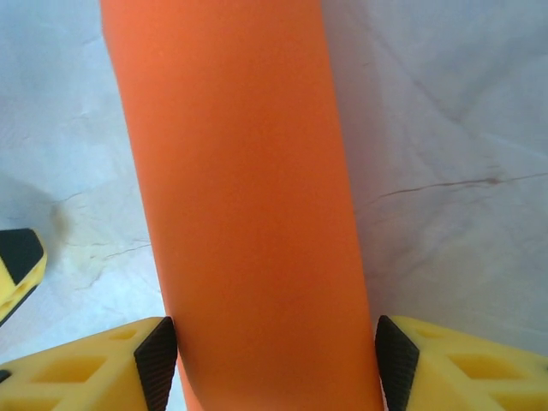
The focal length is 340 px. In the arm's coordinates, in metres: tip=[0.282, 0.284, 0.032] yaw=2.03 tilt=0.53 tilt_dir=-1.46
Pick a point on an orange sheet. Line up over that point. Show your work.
Orange sheet: at (225, 80)
Spot straight below the gripper: (275, 333)
Gap right in the image ≈ -0.008 m
Gap up in the image ≈ 0.065 m
Image right, in the arm's axes = (cos(yaw), sin(yaw)) = (cos(2.03), sin(2.03)) = (-0.443, 0.896)
Image up, in the arm's axes = (-sin(yaw), cos(yaw)) = (-0.896, -0.443)
Move = gap right · image right + gap up · image up = -0.008 · (-0.443, 0.896) + 0.065 · (-0.896, -0.443) = (-0.055, -0.036) m
Goal = tip + move = (0.282, 0.284) + (-0.055, -0.036) = (0.227, 0.248) m
Length of the move = √((-0.055)² + (-0.036)²) = 0.066 m
Lined up already (within 0.02 m)? 0.066 ≥ 0.02, so no
